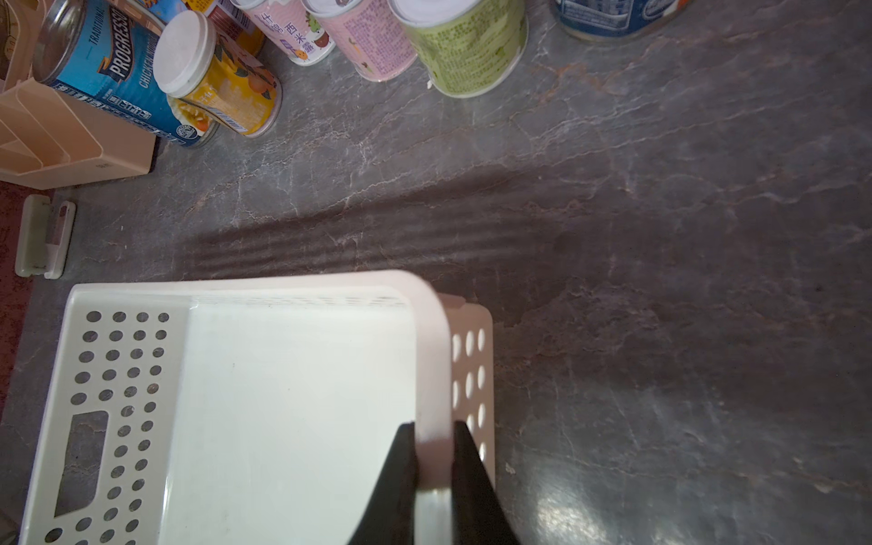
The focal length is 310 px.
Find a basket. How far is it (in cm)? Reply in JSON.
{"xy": [255, 384], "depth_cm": 25.1}
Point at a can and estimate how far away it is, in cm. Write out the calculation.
Position in the image: (95, 50)
Endpoints: (112, 113), (149, 30)
Apparent span = √((149 − 112)² + (113 − 30)²) = 91 px
True span ≈ 7.7 cm
Depth = focal length × true span ÷ apparent span = 310 × 7.7 ÷ 91 = 26.2 cm
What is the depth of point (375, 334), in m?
0.208
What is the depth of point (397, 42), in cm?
22.4
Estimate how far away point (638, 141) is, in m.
0.172
